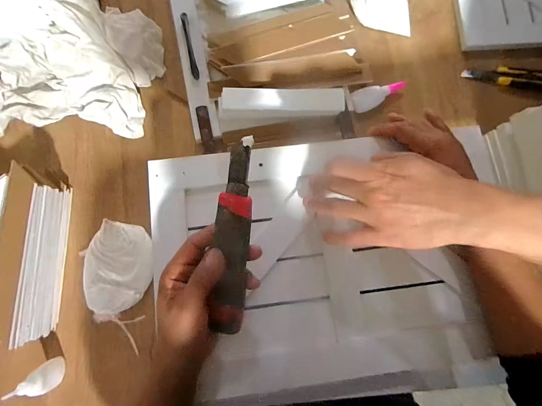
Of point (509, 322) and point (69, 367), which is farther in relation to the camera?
point (69, 367)

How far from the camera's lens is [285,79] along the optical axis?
501 millimetres

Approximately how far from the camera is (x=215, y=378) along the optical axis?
1.044 ft

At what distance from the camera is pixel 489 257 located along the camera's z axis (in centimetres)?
31.8

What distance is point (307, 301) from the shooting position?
0.34m

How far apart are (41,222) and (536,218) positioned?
559mm

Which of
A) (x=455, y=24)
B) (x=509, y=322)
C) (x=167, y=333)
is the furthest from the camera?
(x=455, y=24)

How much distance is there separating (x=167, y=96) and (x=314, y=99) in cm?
25.6

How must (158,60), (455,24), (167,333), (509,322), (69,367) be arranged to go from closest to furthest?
(167,333) < (509,322) < (69,367) < (158,60) < (455,24)

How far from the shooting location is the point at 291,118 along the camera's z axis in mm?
488

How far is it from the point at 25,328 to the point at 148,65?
0.42m

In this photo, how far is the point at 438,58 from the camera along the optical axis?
1.796 ft

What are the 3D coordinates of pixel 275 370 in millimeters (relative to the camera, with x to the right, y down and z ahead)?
(5, 181, 322)

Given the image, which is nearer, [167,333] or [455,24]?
[167,333]

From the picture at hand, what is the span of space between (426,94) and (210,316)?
528mm

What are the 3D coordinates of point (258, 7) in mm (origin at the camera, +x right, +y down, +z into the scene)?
(-23, -355, 540)

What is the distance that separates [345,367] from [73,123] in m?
0.56

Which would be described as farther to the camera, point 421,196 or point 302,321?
point 302,321

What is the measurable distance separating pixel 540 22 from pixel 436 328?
1.967 ft

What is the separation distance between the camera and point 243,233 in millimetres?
266

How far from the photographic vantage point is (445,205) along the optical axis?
254mm

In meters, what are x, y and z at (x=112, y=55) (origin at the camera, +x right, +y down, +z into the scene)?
(-0.246, -0.230, 0.467)

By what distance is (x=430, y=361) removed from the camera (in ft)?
1.09
